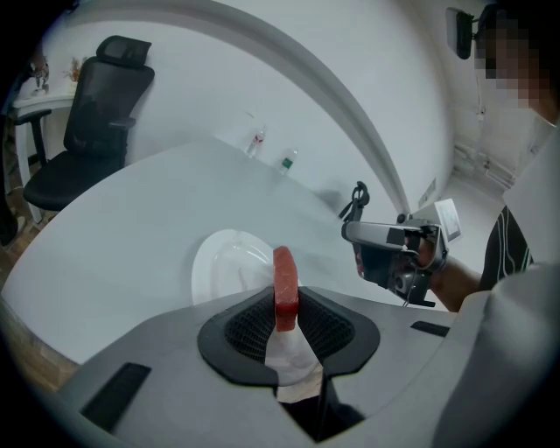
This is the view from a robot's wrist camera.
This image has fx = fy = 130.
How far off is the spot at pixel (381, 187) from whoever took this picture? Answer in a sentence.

The depth is 136.9cm.

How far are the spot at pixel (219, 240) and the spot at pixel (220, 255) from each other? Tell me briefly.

About 2.2cm, straight-line.

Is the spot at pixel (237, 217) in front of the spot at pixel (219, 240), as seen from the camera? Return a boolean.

false

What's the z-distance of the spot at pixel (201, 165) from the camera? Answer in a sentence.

I'd say 29.9cm.

